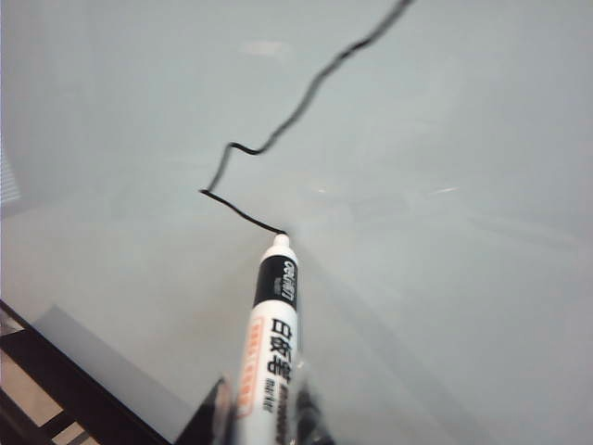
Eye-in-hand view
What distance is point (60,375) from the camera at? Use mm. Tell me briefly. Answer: The camera sees point (60,375) at a depth of 450 millimeters.
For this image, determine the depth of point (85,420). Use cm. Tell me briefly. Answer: The depth of point (85,420) is 40.4 centimeters.
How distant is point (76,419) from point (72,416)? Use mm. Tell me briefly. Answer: The real-world distance between point (72,416) and point (76,419) is approximately 7 millimeters.
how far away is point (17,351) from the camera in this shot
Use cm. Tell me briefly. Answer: The distance from the camera to point (17,351) is 47.6 centimeters.
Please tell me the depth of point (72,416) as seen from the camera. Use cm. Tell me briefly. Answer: The estimated depth of point (72,416) from the camera is 40.9 centimeters.
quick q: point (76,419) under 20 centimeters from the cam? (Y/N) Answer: N.
